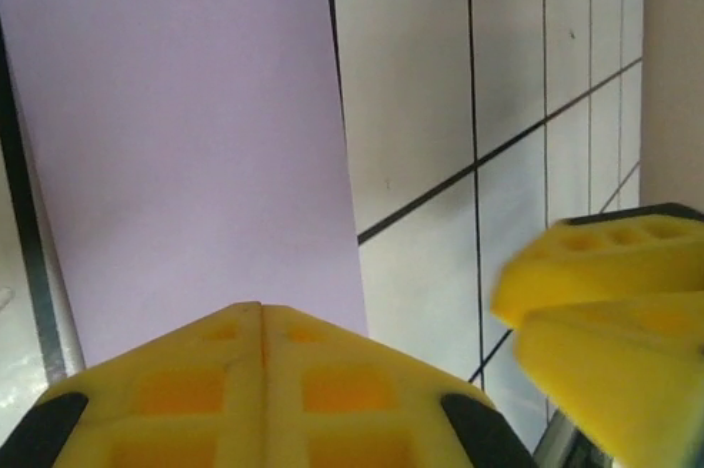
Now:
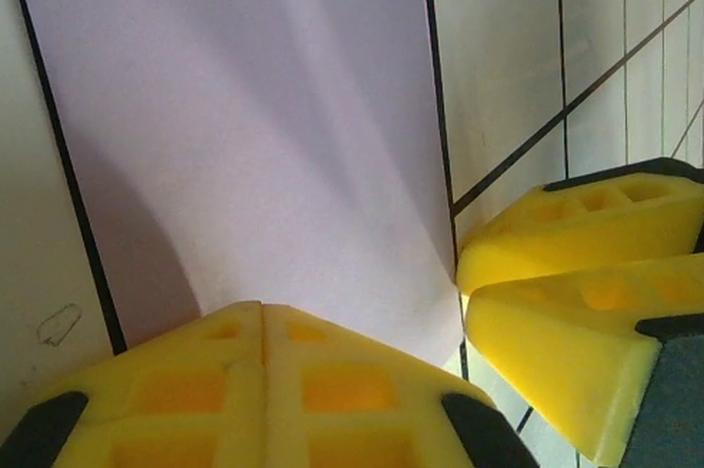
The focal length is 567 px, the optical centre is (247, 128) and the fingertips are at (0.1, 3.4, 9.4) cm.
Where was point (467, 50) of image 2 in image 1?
[374, 109]
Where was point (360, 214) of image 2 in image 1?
[275, 237]
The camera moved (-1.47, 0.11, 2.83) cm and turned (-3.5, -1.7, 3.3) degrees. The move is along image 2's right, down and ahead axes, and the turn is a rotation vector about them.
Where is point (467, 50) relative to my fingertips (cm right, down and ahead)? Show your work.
In image 1: (374, 109)
Lens distortion: small
Without the rotation = (374, 109) rotated by (3.5, 1.7, -3.3) degrees = (390, 66)
Disparity in x = 390 - 467 = -77 px
Pixels from centre = 390 - 247 = 143 px
Depth = (focal length * move right - pixels from centre * move ahead) / disparity = (567 * (-1.47) - 143 * 2.83) / (-77) = (-833.49 - 404.69) / (-77) = -1238.18 / (-77) = 16.1 cm
Right of the camera = (x - centre x) * depth / focal length = (467 - 247) * 16.1 / 567 = 6.2 cm
Down from the camera = (y - centre y) * depth / focal length = (50 - 128) * 16.1 / 567 = -2.2 cm
Offset = (right, down, depth) - fingertips = (6.2, -2.2, 16.1) - (0.1, 3.4, 9.4) = (6.1, -5.6, 6.7) cm
Would the fingertips close on that exact spot? no
